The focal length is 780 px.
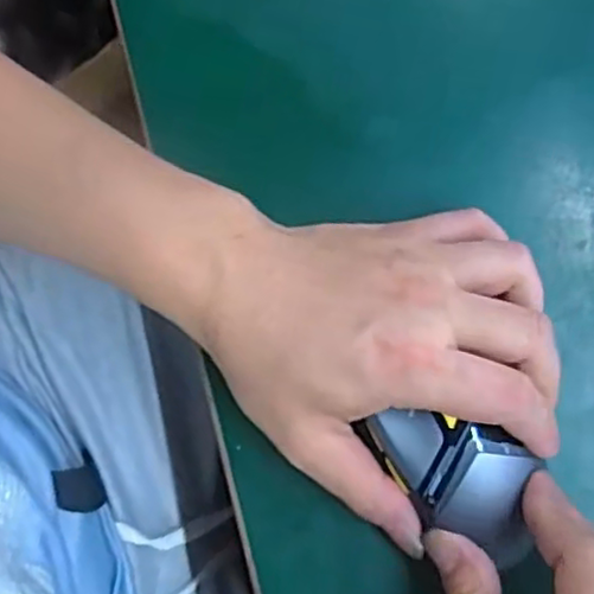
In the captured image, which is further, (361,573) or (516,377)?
(361,573)

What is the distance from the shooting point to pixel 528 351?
0.999 ft

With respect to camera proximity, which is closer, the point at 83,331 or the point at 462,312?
the point at 462,312

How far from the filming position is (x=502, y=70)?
361 millimetres

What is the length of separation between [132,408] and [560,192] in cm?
26.6

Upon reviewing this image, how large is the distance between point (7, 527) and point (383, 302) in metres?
0.188

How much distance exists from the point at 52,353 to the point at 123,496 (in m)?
0.089

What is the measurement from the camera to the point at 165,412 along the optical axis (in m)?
0.469

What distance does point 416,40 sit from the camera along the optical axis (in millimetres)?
368

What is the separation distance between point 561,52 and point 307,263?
16.8cm

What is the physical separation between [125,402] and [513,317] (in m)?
0.246

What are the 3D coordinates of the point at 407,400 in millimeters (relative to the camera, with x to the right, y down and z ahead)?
(42, 38, 296)

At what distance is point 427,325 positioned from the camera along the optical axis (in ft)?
0.971

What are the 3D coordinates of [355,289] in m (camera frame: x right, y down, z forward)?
(0.023, -0.003, 0.303)

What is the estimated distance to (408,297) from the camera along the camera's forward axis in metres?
0.301

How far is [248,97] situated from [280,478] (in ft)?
0.597

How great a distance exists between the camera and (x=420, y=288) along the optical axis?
0.997ft

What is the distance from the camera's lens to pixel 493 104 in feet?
1.176

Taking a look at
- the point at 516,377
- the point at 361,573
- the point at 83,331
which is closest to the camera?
the point at 516,377

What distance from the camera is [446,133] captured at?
1.179 ft

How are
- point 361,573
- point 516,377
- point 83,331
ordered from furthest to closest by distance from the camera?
1. point 83,331
2. point 361,573
3. point 516,377

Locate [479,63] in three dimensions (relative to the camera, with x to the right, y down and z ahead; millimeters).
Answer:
(88, -113, 362)

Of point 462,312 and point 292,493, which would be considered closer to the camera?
point 462,312
